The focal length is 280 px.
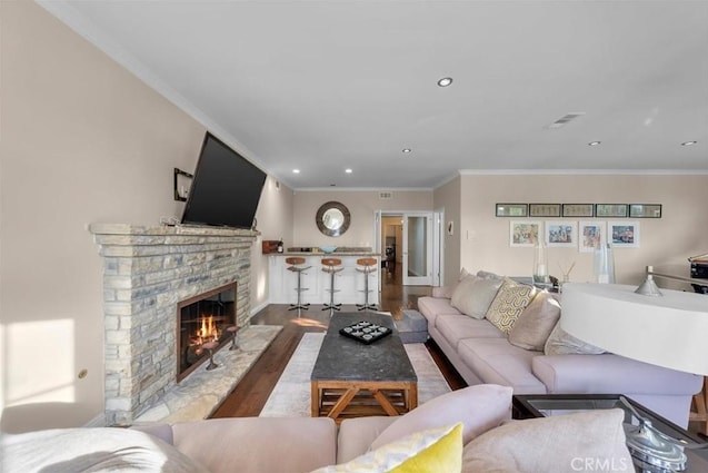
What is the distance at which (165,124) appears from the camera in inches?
94.5

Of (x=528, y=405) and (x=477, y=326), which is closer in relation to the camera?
(x=528, y=405)

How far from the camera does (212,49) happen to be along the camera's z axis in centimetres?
185

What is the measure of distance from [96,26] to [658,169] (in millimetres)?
7579

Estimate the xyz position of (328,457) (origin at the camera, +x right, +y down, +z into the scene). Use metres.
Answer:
(-0.10, 0.85, 1.08)

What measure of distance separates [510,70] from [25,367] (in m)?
3.45

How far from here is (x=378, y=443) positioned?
950 mm

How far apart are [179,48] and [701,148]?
6.10 m

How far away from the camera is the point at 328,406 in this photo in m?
2.09

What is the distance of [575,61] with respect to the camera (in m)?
1.94

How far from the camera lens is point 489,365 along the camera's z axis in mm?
1934

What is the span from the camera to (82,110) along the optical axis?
1710 millimetres

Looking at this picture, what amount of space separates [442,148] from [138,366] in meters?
3.94

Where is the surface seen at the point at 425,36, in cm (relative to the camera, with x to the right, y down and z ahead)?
(43, -121, 170)

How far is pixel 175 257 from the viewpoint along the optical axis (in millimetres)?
2341

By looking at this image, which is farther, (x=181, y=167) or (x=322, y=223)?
(x=322, y=223)

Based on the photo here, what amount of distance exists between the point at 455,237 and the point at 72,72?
17.6 feet

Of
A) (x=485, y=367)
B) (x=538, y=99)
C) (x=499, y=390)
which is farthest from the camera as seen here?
(x=538, y=99)

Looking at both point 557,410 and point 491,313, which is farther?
point 491,313

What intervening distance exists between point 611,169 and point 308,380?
600 cm

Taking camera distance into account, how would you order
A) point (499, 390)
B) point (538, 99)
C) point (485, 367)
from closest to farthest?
point (499, 390) < point (485, 367) < point (538, 99)

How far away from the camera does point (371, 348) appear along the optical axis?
2.16 meters

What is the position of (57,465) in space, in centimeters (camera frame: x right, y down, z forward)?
(-68, 53, 65)
